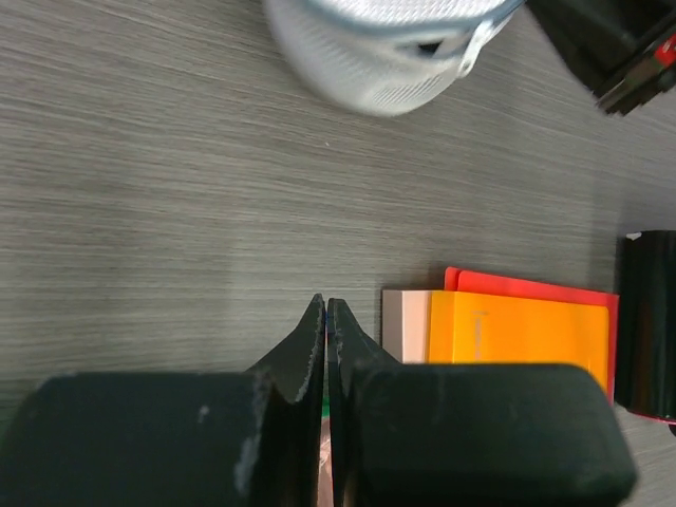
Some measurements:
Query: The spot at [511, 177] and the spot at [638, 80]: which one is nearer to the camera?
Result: The spot at [638, 80]
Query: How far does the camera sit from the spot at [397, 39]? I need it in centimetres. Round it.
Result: Approx. 22cm
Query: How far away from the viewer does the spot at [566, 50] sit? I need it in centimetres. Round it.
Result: Approx. 21cm
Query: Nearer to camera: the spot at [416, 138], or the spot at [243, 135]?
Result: The spot at [243, 135]
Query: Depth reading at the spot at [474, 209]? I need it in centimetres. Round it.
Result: Approx. 37cm
